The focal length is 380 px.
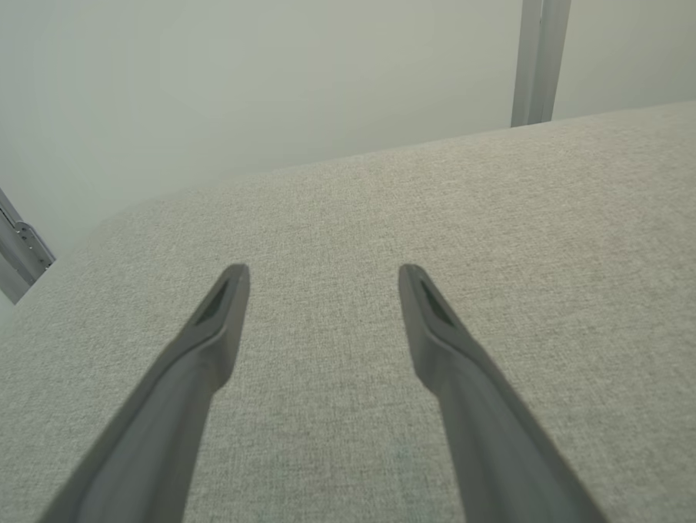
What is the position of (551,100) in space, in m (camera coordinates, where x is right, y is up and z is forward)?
(0.342, 0.272, 0.661)

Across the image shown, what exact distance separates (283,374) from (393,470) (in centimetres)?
6.4

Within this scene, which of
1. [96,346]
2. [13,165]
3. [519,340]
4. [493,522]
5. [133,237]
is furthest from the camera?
[13,165]

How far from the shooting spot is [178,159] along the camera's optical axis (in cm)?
65.0

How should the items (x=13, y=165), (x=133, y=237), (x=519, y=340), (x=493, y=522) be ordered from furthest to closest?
1. (x=13, y=165)
2. (x=133, y=237)
3. (x=519, y=340)
4. (x=493, y=522)

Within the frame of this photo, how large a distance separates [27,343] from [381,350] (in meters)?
0.239

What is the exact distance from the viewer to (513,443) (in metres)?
0.064

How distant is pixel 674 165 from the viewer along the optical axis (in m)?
0.269

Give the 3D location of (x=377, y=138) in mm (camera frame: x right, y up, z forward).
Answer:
(51, 218, 669)

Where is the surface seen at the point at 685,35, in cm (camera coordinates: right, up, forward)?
(53.5, 35.7, 61.5)

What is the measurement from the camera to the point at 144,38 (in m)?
0.529

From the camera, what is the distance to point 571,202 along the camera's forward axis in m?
0.251

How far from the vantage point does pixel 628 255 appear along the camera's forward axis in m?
0.207

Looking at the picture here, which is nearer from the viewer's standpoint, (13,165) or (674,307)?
(674,307)

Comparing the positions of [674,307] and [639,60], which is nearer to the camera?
[674,307]

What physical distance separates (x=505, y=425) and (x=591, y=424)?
0.107 meters

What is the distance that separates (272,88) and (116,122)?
0.909 feet

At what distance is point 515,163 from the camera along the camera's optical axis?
306mm

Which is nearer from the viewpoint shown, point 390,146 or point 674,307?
point 674,307

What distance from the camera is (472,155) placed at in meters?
0.335

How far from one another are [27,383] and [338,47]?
1.891 ft

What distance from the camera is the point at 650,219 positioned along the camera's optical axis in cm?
22.7

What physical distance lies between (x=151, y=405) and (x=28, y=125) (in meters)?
0.780
